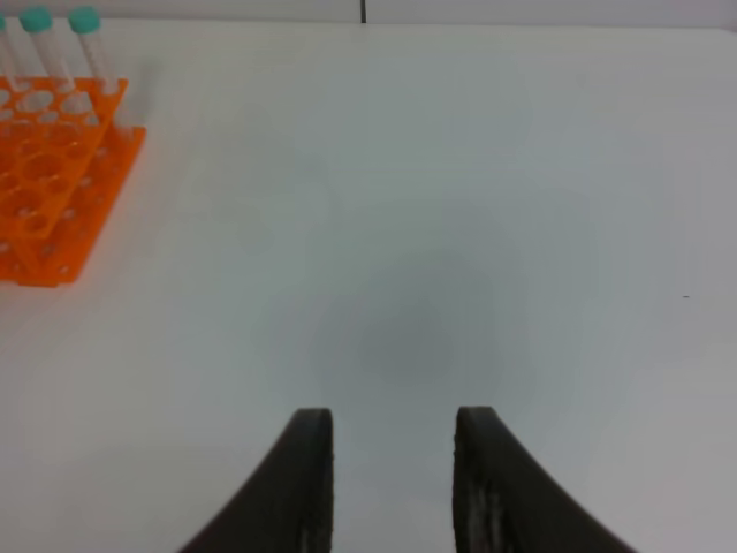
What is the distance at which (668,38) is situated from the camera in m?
0.601

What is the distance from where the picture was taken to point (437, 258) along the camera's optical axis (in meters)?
0.450

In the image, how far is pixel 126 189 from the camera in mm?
501

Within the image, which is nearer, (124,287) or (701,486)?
(701,486)

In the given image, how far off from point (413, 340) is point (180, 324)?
142mm

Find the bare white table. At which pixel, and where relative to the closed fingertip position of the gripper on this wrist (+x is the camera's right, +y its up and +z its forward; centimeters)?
(438,230), offset (4.4, 6.4, 34.6)

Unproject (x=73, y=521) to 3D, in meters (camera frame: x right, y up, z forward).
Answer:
(-0.145, -0.119, 0.347)

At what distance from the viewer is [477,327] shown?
0.414 metres

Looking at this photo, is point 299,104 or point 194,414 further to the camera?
point 299,104

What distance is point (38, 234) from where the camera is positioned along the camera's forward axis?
41.0 centimetres

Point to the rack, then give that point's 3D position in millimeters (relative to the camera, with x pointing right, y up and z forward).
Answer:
(46, 196), at (-196, 52, 429)

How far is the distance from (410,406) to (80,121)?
0.293 m

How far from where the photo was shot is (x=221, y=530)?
81 millimetres

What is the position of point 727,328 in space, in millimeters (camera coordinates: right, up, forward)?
(210, -28, 408)

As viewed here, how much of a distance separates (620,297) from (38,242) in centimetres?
35.6

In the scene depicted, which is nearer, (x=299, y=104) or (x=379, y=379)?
(x=379, y=379)

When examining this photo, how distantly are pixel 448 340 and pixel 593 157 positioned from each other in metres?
0.197

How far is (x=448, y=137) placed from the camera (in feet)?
1.730

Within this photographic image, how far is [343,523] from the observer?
1.122 ft
